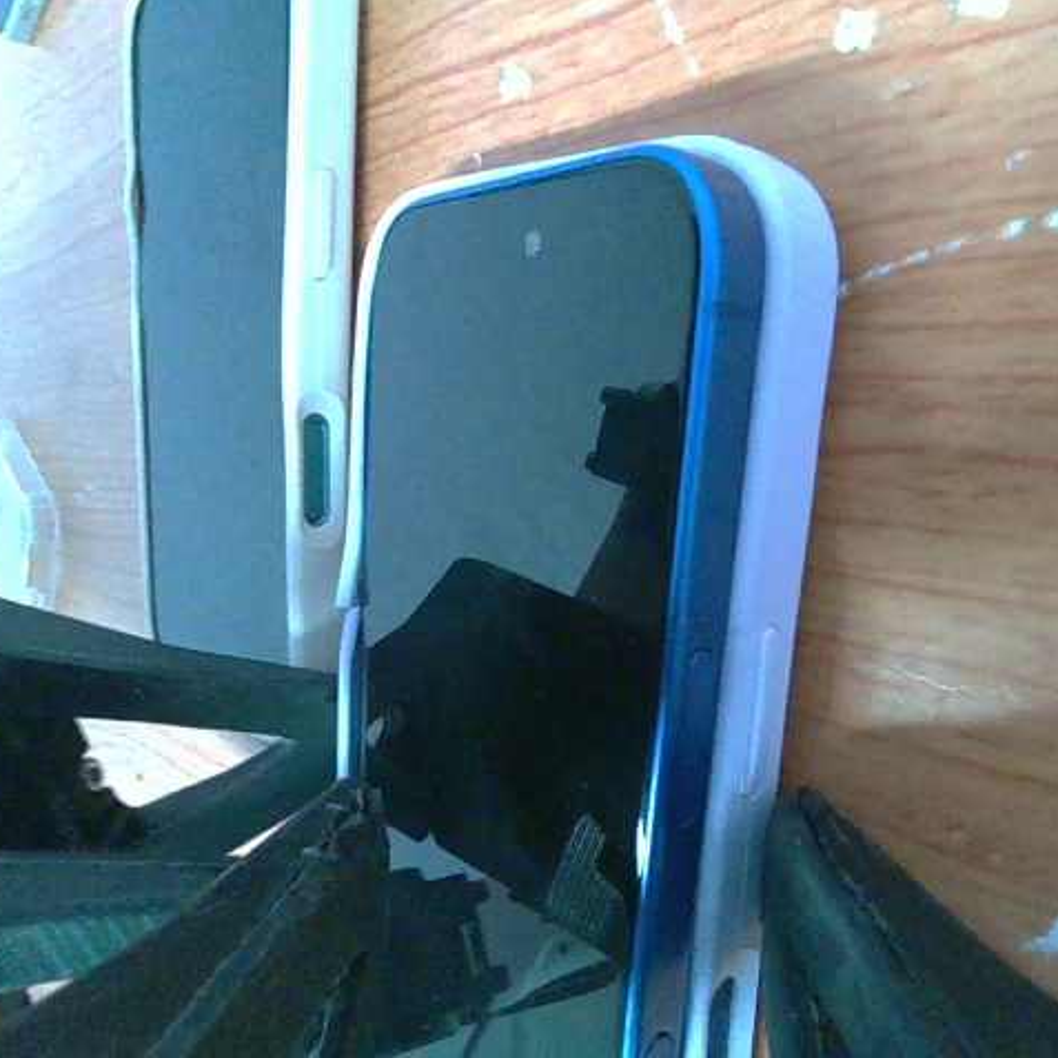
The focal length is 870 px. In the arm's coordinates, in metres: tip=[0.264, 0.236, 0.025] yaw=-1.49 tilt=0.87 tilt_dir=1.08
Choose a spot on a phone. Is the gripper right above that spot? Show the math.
Phone: at (593, 342)
Spot straight below the gripper: (583, 816)
Offset right in the image ~ 0.002 m
Offset up in the image ~ 0.052 m
Image right, in the arm's axes = (cos(yaw), sin(yaw)) = (cos(-1.49), sin(-1.49)) = (0.081, -0.997)
Image up, in the arm's axes = (-sin(yaw), cos(yaw)) = (0.997, 0.081)
Move = offset right * image right + offset up * image up = 0.002 * (0.081, -0.997) + 0.052 * (0.997, 0.081) = (0.052, 0.002) m
Target = tip + move = (0.264, 0.236) + (0.052, 0.002) = (0.316, 0.238) m
Distance to move = sqrt(0.052**2 + 0.002**2) = 0.052 m
Lined up (within 0.02 m)? 0.052 >= 0.02, so no
